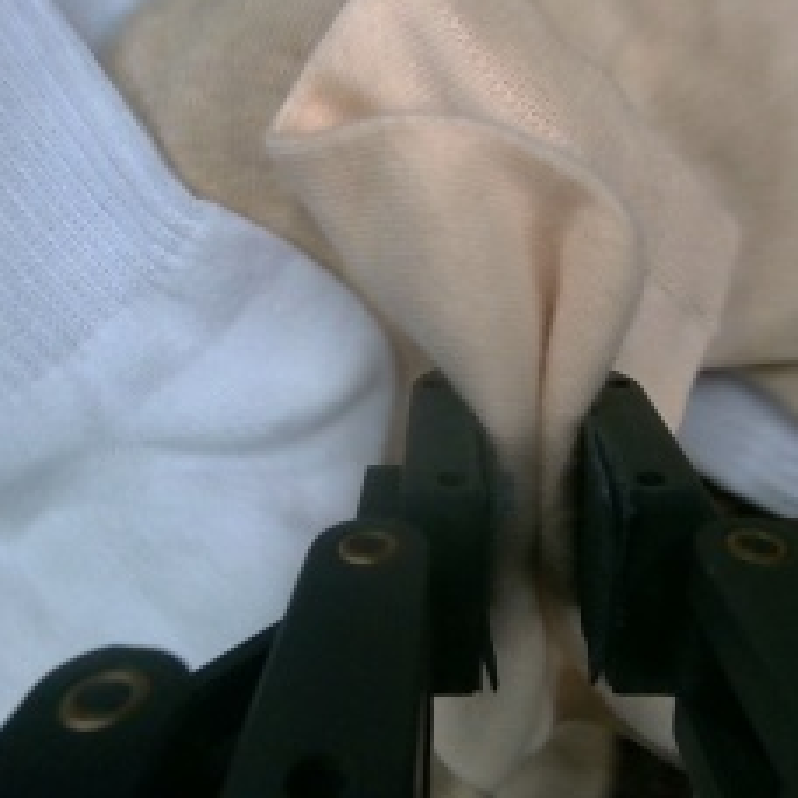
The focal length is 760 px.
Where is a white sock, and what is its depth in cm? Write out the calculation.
Location: (764, 456)
Opposite edges: (728, 488), (783, 411)
Size in the image = sqrt((783 - 728)**2 + (488 - 411)**2) = 95 px
True size ~ 1.8 cm
Depth = focal length * true size / size in the image = 760 * 1.8 / 95 = 14.4 cm
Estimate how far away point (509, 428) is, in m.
0.10
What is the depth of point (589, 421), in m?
0.09
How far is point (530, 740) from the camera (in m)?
0.12
